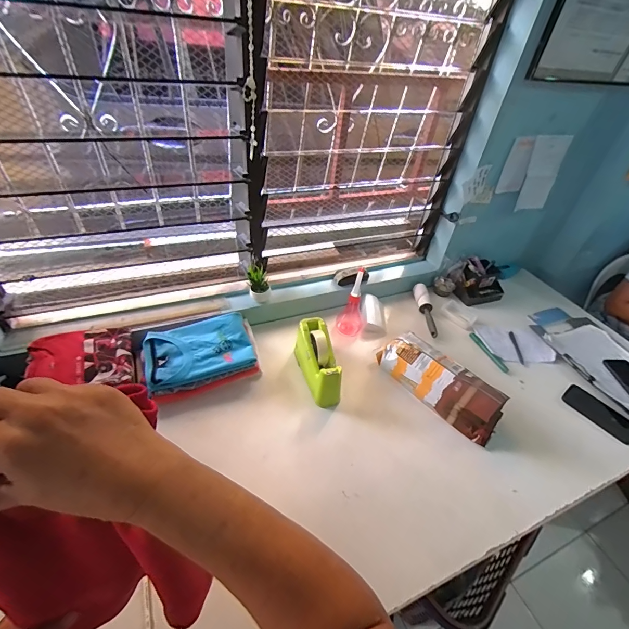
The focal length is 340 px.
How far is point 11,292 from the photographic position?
775 millimetres

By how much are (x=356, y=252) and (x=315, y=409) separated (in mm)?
589

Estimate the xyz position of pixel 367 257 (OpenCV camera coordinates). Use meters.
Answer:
(0.185, -0.197, 1.194)

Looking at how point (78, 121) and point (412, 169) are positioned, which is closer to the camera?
point (78, 121)

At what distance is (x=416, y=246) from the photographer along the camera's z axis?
1197 millimetres

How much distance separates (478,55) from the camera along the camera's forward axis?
84.1 cm

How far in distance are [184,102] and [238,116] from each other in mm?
168

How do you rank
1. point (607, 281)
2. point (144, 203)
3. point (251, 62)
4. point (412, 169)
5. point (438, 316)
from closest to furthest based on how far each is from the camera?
point (251, 62) < point (144, 203) < point (438, 316) < point (412, 169) < point (607, 281)

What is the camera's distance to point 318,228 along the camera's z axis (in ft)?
3.641

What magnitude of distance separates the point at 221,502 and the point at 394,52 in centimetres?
111.0

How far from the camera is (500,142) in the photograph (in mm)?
916

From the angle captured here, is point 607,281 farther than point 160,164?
Yes

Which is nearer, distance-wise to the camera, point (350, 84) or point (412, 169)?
point (350, 84)

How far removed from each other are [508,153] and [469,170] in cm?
11.1

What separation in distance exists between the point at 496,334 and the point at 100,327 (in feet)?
3.567

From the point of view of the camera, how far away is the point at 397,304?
110.0 cm

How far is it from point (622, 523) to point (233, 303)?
1.784 metres

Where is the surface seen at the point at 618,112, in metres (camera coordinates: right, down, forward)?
(0.950, -0.631, 1.077)

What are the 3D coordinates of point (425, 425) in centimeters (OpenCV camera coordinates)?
(25.0, 25.0, 76.9)

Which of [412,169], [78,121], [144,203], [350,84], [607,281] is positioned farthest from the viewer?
[607,281]

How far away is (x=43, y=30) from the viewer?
0.616 metres

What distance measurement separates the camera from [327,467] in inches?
27.44

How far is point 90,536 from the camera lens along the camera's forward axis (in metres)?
0.295
